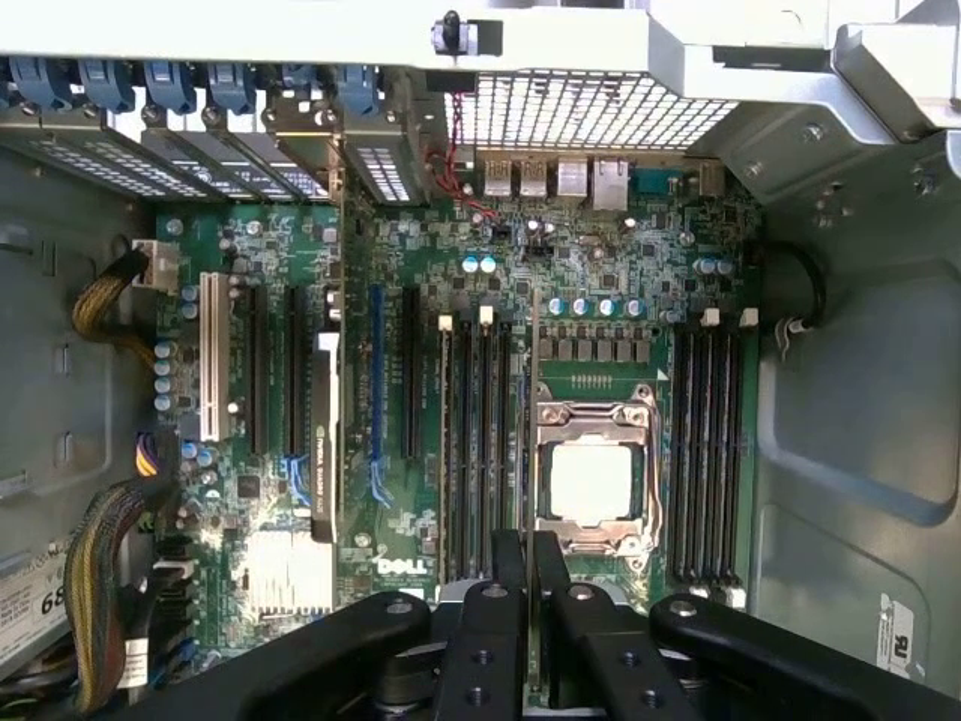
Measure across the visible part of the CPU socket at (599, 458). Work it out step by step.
True span ~ 8.2 cm
Endpoints: (599, 401), (599, 555)
Span in the image = 555 - 401 = 154 px
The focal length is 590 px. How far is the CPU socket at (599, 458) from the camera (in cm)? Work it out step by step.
Distance = focal length * true span / span in the image = 590 * 8.2 / 154 = 31.4 cm
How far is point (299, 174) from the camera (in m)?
0.258
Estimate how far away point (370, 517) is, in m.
0.319
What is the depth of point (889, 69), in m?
0.168
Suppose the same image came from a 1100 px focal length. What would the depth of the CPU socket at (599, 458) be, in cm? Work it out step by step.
Distance = focal length * true span / span in the image = 1100 * 8.2 / 154 = 58.6 cm
